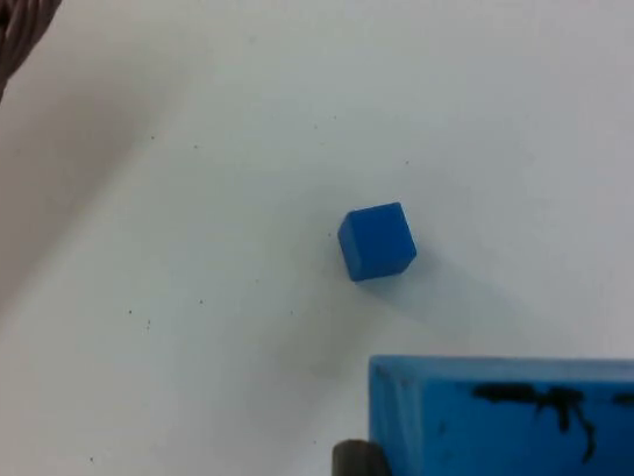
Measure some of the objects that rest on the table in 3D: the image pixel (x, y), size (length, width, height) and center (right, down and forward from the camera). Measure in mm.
small blue cube: [377, 241], [33, 33, 30], [28, 6, 374] mm

